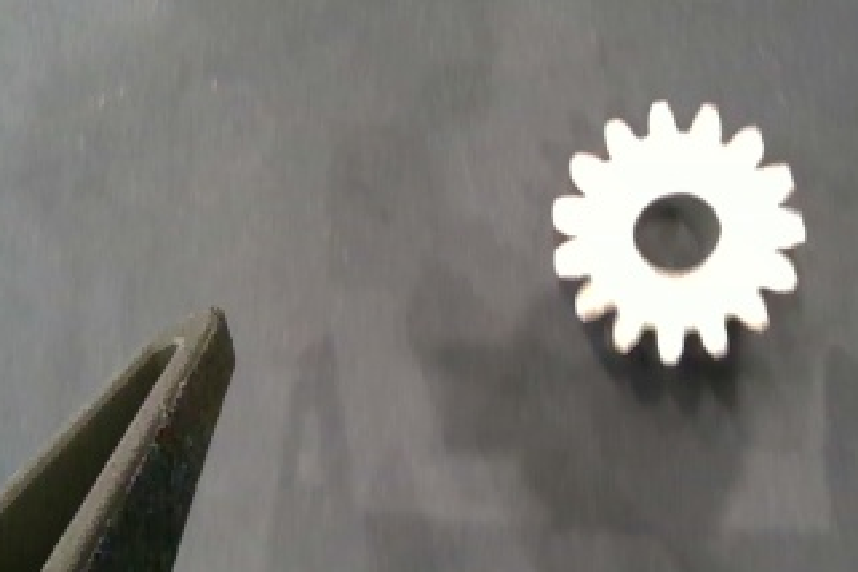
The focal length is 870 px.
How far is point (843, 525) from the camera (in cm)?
17.2
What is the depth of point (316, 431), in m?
0.177
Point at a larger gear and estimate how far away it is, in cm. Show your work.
Location: (677, 161)
Edge pixels: (603, 158), (768, 323)
Span in pixels = sqrt((768 - 603)^2 + (323 - 158)^2) = 233 px
Real span: about 4.1 cm
Distance from the camera = focal length * real span / span in pixels = 870 * 4.1 / 233 = 15.3 cm
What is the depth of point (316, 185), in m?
0.174
